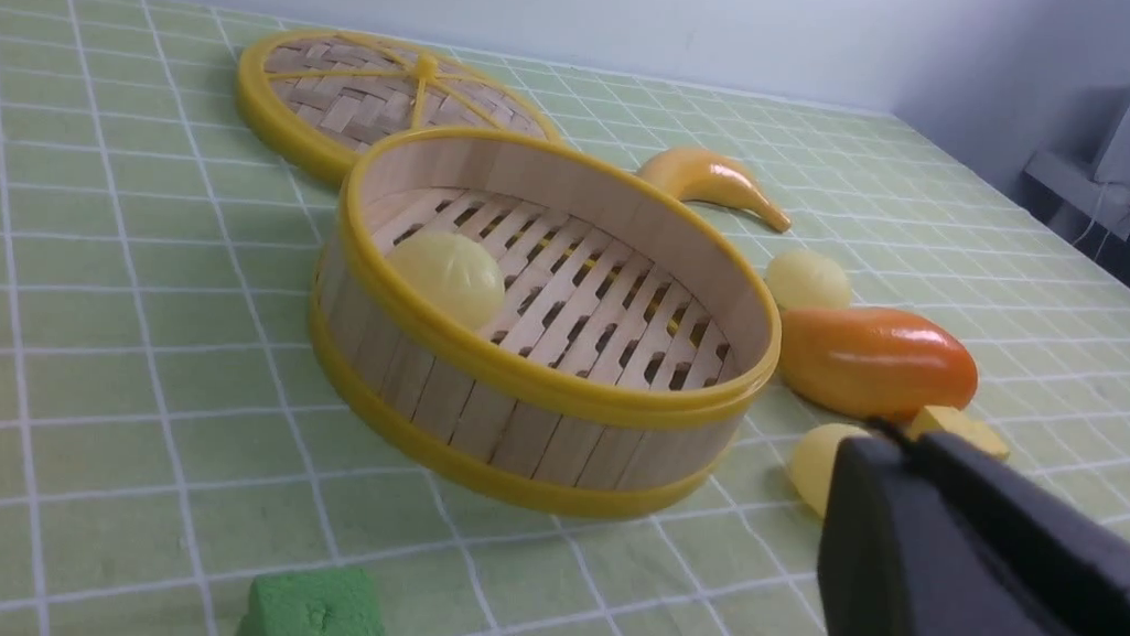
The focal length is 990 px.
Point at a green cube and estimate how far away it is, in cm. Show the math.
Pixel: (312, 607)
Edges: (248, 606), (377, 606)
Apparent span = 377 − 248 = 129 px
Real span ≈ 3.7 cm
Distance from the camera = focal length × real span ÷ apparent span = 990 × 3.7 ÷ 129 = 28.4 cm
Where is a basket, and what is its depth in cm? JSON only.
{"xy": [572, 409], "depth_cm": 37.9}
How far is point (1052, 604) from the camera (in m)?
0.086
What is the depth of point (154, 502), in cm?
34.0
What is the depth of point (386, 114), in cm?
60.0
